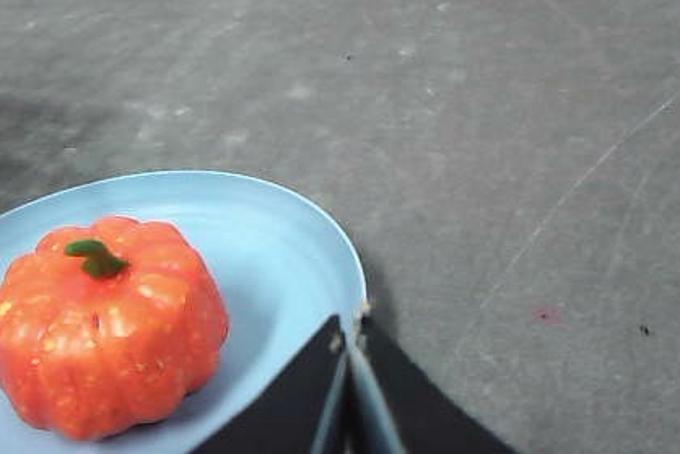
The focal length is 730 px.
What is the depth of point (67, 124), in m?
0.462
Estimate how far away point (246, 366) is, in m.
0.281
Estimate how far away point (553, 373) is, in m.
0.269
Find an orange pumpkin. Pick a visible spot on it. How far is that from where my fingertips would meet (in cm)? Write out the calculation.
Where the fingertips would meet: at (349, 333), depth ~ 13.4 cm
Orange pumpkin: at (106, 323), depth ~ 23.2 cm
Forward = object depth - fingertip depth = 23.2 - 13.4 = 9.8 cm
Right of the fingertips ~ -7.7 cm
Down from the fingertips ~ 1.6 cm
Distance = sqrt(forward**2 + right**2 + down**2) = sqrt(9.8**2 + (-7.7)**2 + 1.6**2) = 12.6 cm
